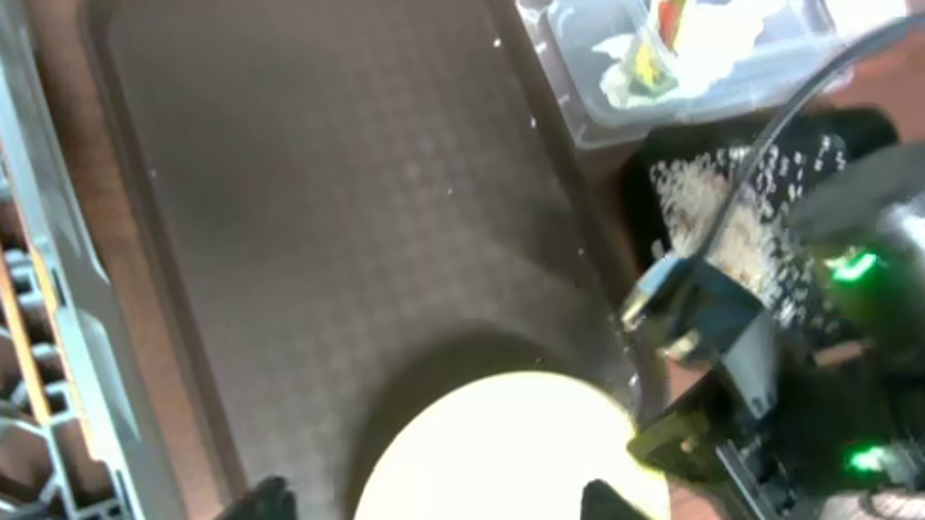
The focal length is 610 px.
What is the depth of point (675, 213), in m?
0.475
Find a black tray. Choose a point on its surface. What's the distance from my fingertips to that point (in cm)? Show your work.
Where the fingertips would meet: pixel (421, 512), depth ≈ 9.5 cm
Black tray: pixel (389, 264), depth ≈ 40.1 cm
Forward = object depth − fingertip depth = 40.1 − 9.5 = 30.6 cm
Right of the fingertips ≈ -2.5 cm
Down from the fingertips ≈ -5.4 cm
Total distance = √(forward² + right² + down²) = √(30.6² + (-2.5)² + (-5.4)²) = 31.2 cm
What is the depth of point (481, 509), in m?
0.353
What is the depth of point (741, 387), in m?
0.268
